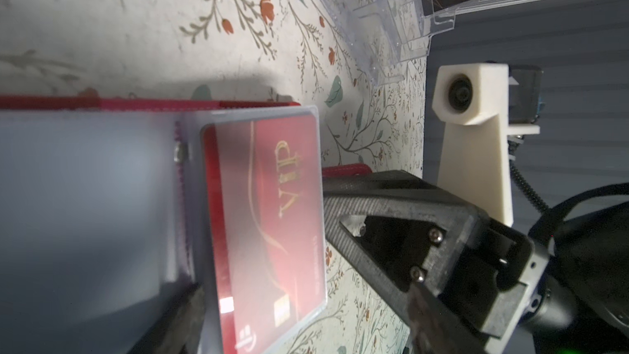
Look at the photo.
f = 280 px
Prompt: How long is the red VIP card at (x=261, y=155), as best you can tell?
Response: 8.4 centimeters

Prompt: Along the viewing direction, how far away is the red VIP card at (x=261, y=155)?
Response: 10.6 centimeters

